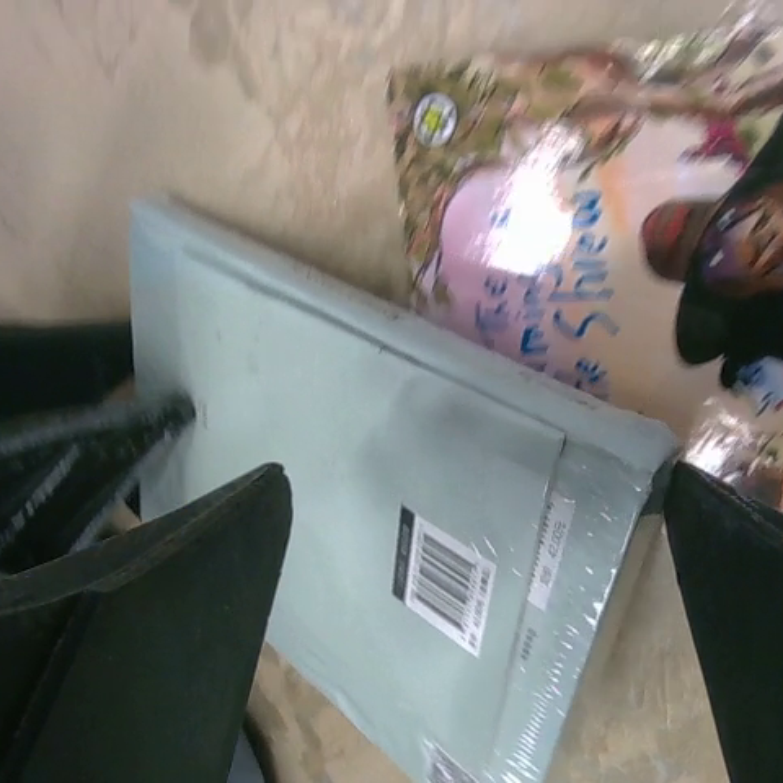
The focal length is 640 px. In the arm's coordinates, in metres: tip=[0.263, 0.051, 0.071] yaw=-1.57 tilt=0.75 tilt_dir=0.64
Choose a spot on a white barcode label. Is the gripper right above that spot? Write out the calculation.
White barcode label: pixel (447, 591)
Going straight down, the gripper lands at: (482, 473)
Offset right in the picture ≈ -0.012 m
Offset up in the picture ≈ -0.038 m
Picture right, in the arm's axes = (cos(yaw), sin(yaw)) = (cos(-1.57), sin(-1.57)) = (0.001, -1.000)
Picture up, in the arm's axes = (-sin(yaw), cos(yaw)) = (1.000, 0.001)
Move = offset right × picture right + offset up × picture up = -0.012 × (0.001, -1.000) + (-0.038) × (1.000, 0.001) = (-0.038, 0.012) m
Goal = tip + move = (0.263, 0.051) + (-0.038, 0.012) = (0.225, 0.063) m
Distance to move = √((-0.038)² + 0.012²) = 0.040 m
Lined up (within 0.02 m)? 0.040 ≥ 0.02, so no
